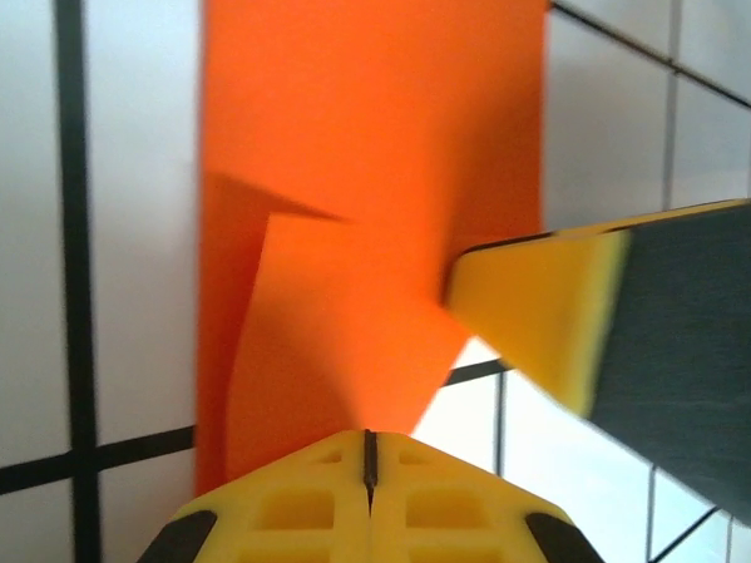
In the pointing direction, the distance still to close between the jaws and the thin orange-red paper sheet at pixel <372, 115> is 3.8 centimetres.
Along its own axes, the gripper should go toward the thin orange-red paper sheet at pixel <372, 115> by 0.0 centimetres to the right and 5.6 centimetres up.
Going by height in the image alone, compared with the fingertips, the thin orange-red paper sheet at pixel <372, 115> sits higher.
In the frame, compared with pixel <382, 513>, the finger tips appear higher.
